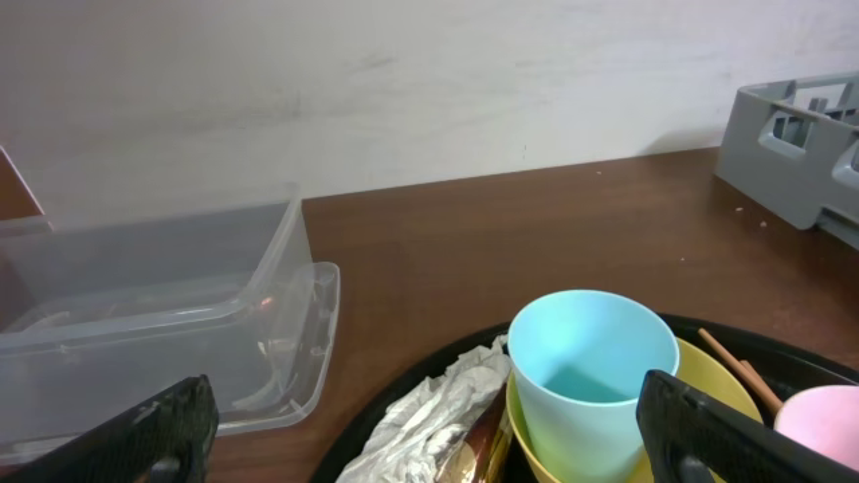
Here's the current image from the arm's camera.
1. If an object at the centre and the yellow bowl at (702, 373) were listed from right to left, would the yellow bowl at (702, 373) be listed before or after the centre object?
Before.
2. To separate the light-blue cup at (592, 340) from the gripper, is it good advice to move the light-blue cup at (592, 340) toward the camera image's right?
Yes.
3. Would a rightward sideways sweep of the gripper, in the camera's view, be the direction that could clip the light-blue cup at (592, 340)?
Yes.
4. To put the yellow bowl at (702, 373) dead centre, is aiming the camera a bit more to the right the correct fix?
Yes.
